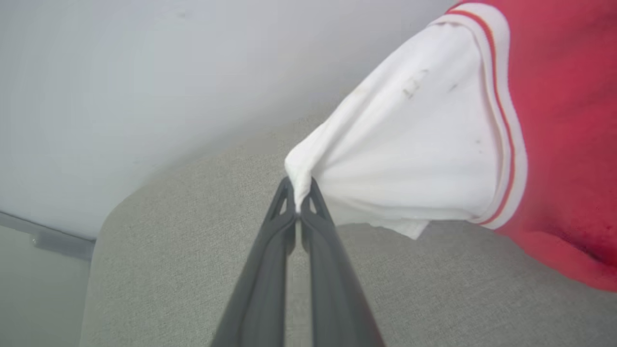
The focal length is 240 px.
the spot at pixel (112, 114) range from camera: 42.3 cm
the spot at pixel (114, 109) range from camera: 41.6 cm
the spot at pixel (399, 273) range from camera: 23.6 cm
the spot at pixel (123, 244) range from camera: 33.2 cm
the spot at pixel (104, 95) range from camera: 39.3 cm
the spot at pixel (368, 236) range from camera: 26.1 cm
